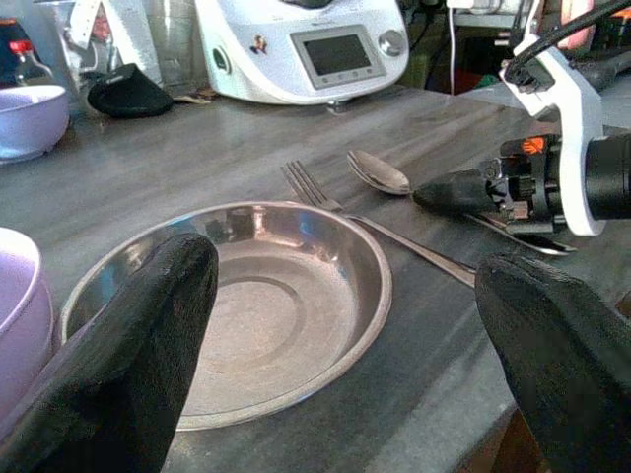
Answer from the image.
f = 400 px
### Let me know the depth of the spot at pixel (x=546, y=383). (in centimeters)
7.2 centimeters

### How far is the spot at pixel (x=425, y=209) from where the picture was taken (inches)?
12.2 inches

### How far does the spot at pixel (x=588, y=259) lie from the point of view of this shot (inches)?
9.6 inches

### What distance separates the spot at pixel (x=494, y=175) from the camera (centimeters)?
23.8 centimeters

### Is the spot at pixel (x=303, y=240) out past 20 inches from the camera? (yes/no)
no

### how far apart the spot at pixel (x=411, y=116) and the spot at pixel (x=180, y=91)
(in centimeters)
37.2 centimeters

